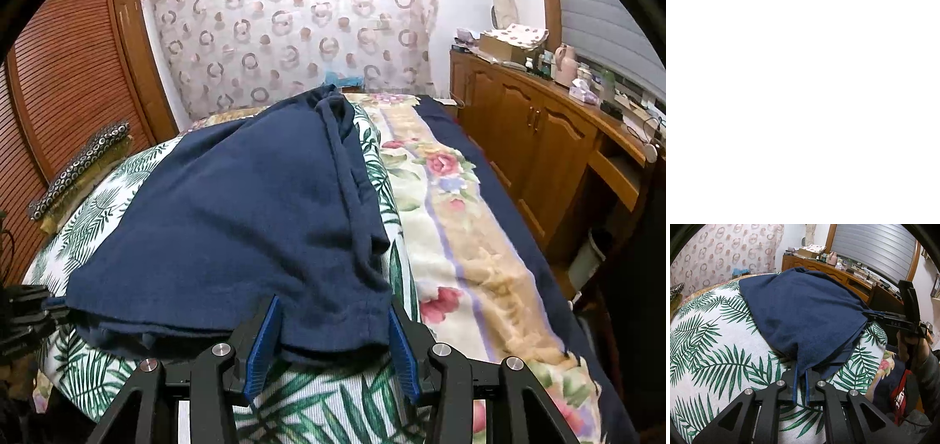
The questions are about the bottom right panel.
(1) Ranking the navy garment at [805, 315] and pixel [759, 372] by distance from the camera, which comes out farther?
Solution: The navy garment at [805, 315]
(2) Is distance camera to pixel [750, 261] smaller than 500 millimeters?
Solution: No
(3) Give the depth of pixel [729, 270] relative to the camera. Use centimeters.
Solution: 118.0 centimeters
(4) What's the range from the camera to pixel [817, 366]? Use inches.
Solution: 4.7 inches
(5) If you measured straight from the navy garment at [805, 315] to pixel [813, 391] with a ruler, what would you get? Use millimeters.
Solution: 114 millimeters
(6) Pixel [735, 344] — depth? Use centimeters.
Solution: 13.2 centimeters
